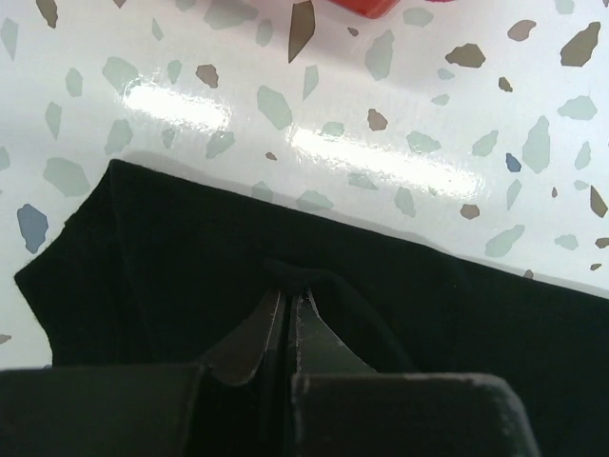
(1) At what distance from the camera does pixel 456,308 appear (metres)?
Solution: Roughly 0.184 m
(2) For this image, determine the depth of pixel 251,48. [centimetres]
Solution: Roughly 16.1 cm
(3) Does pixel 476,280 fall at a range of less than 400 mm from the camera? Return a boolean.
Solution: True
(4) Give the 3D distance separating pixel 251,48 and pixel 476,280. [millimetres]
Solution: Roughly 153 mm
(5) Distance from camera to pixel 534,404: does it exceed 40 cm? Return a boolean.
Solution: False
